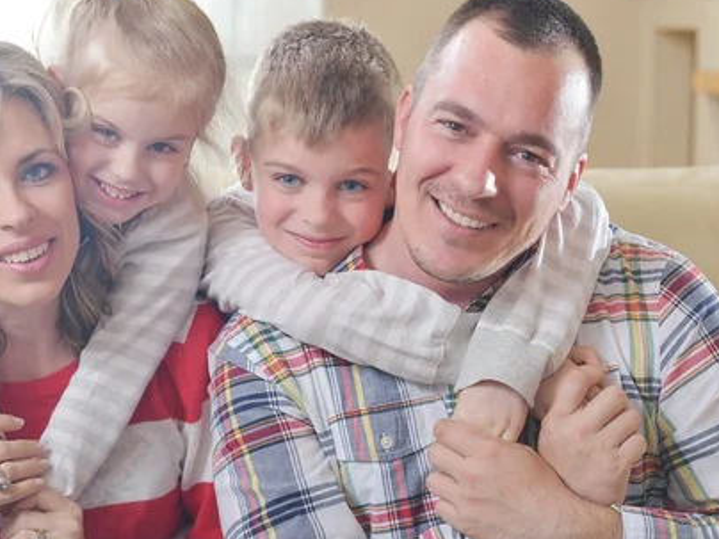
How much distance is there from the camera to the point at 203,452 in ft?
4.83

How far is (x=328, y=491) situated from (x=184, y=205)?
34 cm

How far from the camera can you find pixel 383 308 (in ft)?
4.72

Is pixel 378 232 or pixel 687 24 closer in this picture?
pixel 378 232

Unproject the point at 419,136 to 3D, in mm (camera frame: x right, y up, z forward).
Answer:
(63, 142, 1476)

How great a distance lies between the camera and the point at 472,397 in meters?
1.40

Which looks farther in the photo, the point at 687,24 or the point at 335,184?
the point at 687,24

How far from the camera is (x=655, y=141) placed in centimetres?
332

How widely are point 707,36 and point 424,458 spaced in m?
1.68

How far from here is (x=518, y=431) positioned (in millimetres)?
1401

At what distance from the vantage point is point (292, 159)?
150cm

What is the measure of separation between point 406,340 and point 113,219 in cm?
33

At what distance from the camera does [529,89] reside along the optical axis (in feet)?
4.72

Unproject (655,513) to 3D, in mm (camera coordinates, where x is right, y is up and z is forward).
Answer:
(293, -242, 1390)

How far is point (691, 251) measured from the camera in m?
1.86

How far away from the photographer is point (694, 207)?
1888mm

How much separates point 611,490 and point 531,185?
32cm

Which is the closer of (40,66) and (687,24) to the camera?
(40,66)

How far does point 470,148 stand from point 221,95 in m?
0.27

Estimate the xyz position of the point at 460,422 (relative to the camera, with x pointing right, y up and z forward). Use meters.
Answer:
(0.10, -0.15, 1.40)

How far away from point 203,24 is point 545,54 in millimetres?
356
